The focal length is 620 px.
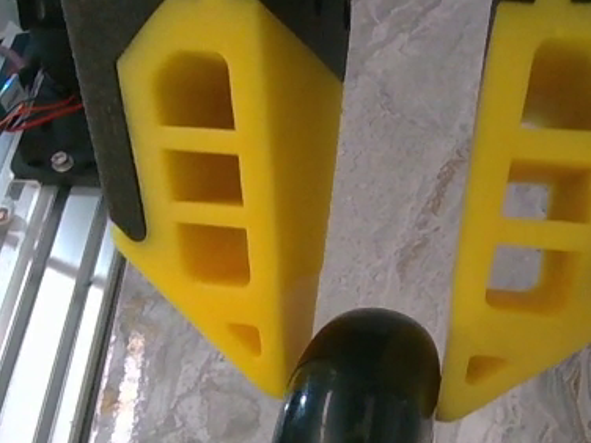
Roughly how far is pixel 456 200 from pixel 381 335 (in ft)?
1.053

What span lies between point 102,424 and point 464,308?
0.934 ft

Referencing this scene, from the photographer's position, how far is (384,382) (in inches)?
3.33

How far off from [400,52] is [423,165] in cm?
11.3

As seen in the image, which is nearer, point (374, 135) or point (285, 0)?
point (285, 0)

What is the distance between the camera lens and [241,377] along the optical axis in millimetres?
331

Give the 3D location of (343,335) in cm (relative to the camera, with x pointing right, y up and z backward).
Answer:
(0.7, -1.8, -9.3)

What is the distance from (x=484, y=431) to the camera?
310 mm

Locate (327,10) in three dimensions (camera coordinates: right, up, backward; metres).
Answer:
(0.006, 0.036, -0.108)

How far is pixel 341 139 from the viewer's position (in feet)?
1.407

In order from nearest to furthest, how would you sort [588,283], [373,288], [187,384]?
[588,283]
[187,384]
[373,288]

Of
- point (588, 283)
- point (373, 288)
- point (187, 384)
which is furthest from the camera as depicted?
point (373, 288)

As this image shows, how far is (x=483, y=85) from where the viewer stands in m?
0.071

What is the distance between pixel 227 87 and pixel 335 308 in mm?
278

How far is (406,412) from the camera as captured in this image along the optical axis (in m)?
0.083

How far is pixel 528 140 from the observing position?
71 millimetres

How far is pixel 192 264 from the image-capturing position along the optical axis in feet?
0.299

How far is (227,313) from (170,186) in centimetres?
2.1

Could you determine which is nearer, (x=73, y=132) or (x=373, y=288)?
(x=373, y=288)

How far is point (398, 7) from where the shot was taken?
51.3 cm

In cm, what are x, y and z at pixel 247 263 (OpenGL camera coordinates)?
(-0.7, -0.7, -9.5)

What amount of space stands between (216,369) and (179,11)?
281 mm
